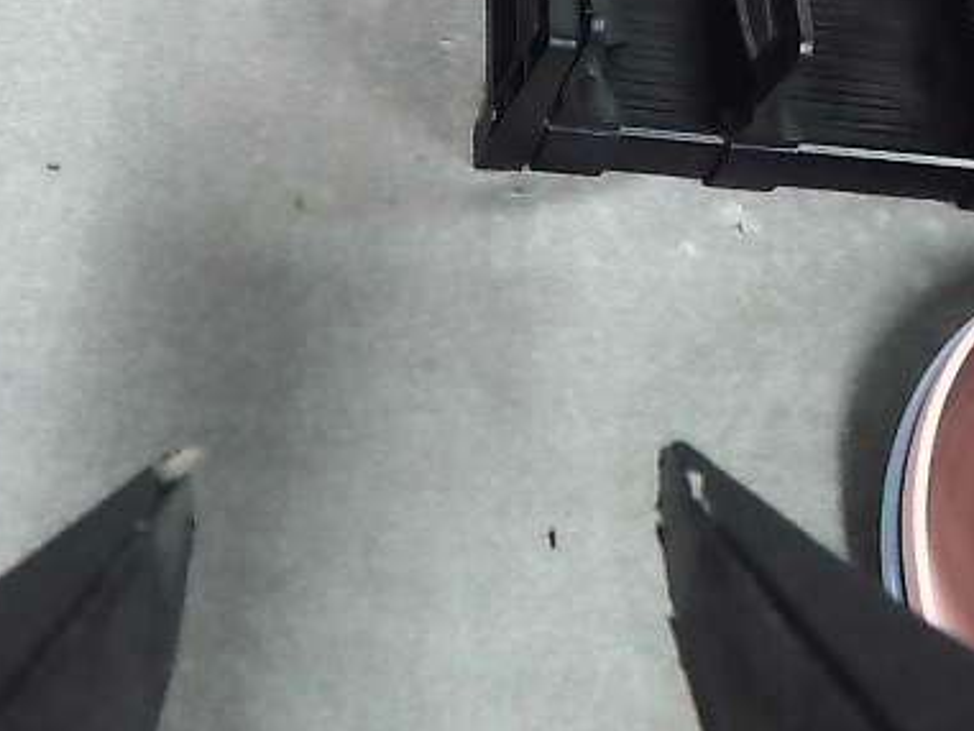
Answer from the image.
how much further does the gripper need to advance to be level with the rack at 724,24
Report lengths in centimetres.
28.4
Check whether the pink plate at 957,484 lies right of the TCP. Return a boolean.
True
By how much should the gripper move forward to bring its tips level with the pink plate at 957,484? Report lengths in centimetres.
19.2
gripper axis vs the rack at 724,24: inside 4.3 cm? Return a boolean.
False
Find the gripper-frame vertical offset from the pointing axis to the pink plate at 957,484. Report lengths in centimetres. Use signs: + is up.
-12.9
